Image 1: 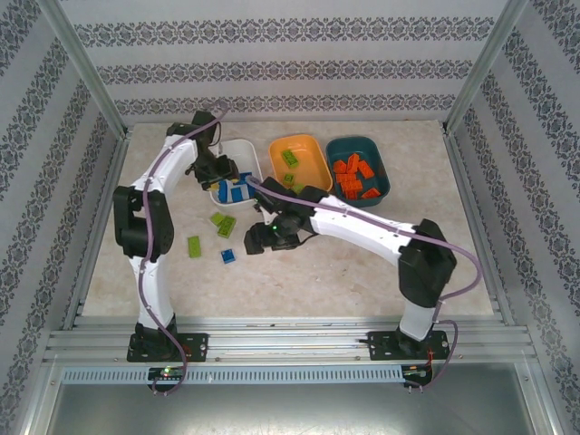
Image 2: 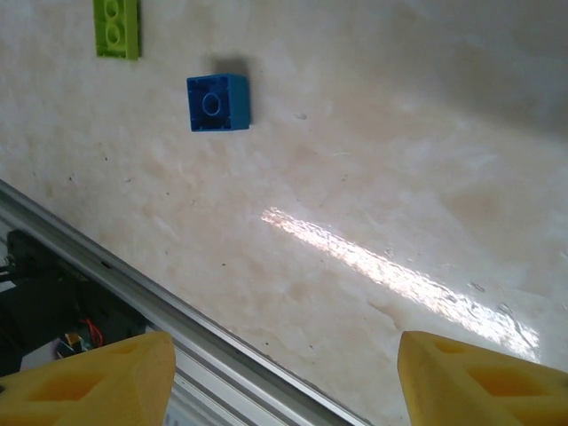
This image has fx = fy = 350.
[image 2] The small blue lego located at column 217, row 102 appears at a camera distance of 8.3 inches.
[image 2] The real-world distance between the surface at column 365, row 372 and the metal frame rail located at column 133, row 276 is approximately 8.5 inches.
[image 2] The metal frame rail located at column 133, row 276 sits 12.5 inches from the camera.
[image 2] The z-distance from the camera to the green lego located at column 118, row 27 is 9.3 inches.
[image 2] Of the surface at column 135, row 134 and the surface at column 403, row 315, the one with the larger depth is the surface at column 135, row 134.
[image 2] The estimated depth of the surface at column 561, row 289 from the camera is 6.7 inches.
